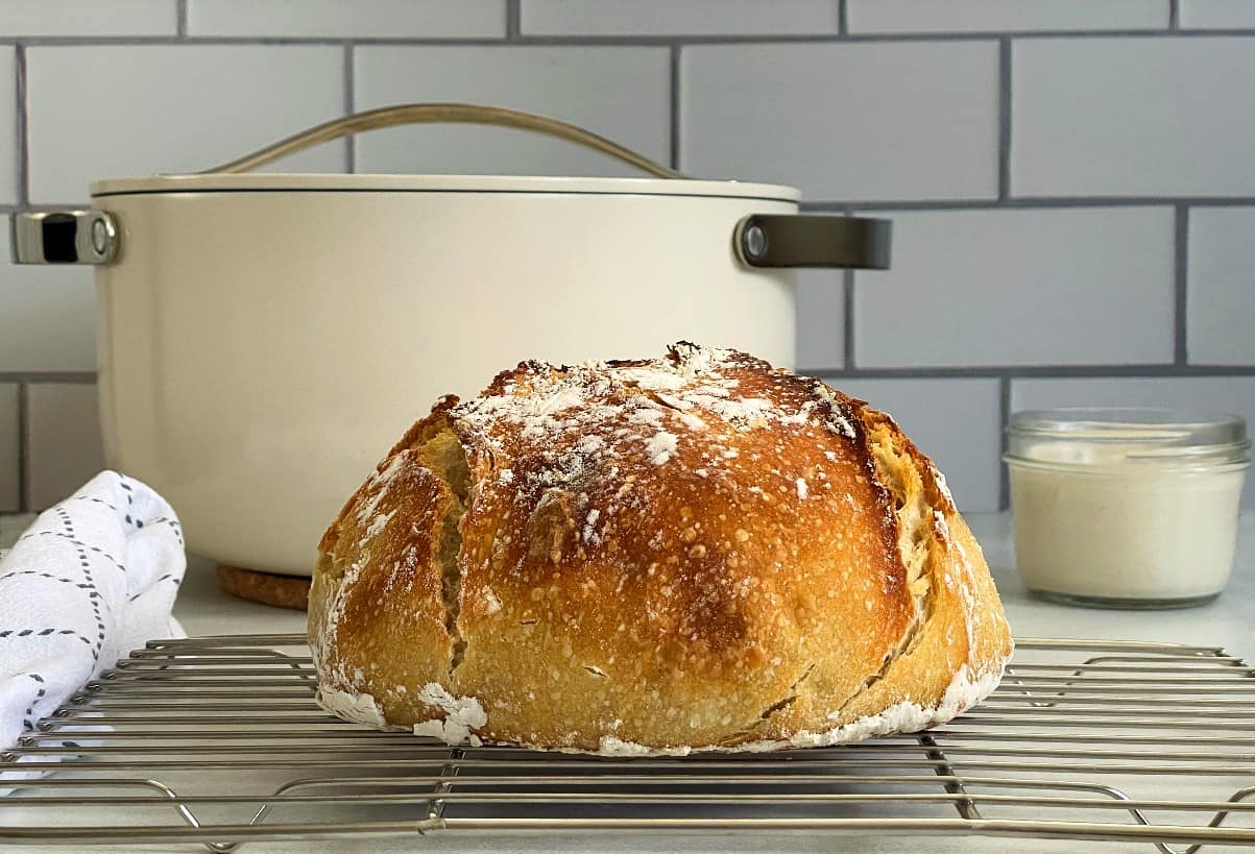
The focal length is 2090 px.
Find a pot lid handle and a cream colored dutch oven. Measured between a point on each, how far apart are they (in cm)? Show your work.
Pot lid handle: pixel (442, 116), depth: about 83.0 cm
Cream colored dutch oven: pixel (396, 305), depth: about 76.8 cm
Gap across the image: about 8.0 cm
Depth gap = 83.0 - 76.8 = 6.2 cm
Total distance = sqrt(gap across the image^2 + depth gap^2) = sqrt(8.0^2 + 6.2^2) = 10.1 cm
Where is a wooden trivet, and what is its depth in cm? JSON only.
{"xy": [265, 587], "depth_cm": 82.7}
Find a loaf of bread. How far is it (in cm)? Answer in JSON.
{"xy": [655, 569], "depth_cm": 59.2}
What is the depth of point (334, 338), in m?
0.771
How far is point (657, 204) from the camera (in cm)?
77.8
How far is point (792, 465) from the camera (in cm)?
61.7
